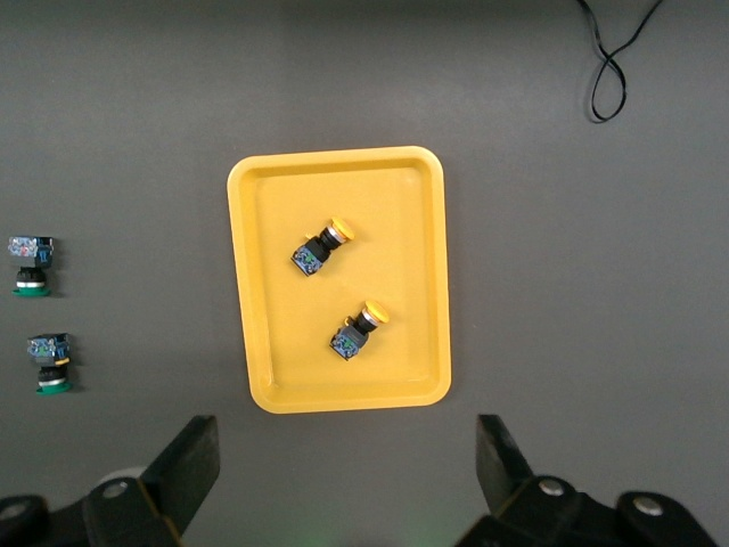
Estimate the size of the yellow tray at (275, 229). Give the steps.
Physical size ~ 33.3 cm
Edge pixels: (333, 152), (349, 410)
Size in pixels = sqrt((349 - 333)**2 + (410 - 152)**2) = 258 px
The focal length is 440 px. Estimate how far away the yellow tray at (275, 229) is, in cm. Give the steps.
Depth = focal length * physical size / size in pixels = 440 * 33.3 / 258 = 56.8 cm
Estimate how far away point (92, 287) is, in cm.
59.4
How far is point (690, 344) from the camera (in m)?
0.593
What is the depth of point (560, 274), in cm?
58.1
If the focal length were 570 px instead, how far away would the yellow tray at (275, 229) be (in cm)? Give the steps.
Depth = focal length * physical size / size in pixels = 570 * 33.3 / 258 = 73.6 cm
